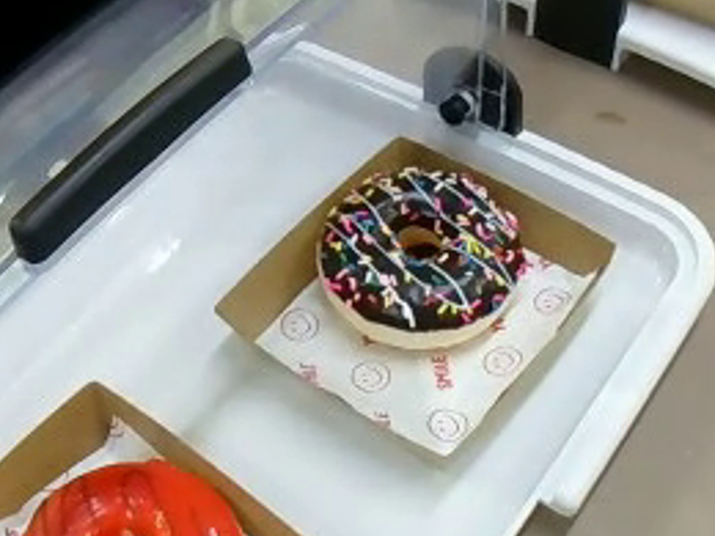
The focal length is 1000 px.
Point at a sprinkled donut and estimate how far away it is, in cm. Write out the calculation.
Position in the image: (419, 251)
Edge pixels: (349, 194), (491, 323)
Span in the image = sqrt((491 - 349)**2 + (323 - 194)**2) = 192 px
Physical span ~ 9.1 cm
Depth = focal length * physical span / span in the image = 1000 * 9.1 / 192 = 47.4 cm
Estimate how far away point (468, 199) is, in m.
0.461
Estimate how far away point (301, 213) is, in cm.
50.7
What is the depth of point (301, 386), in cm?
45.4
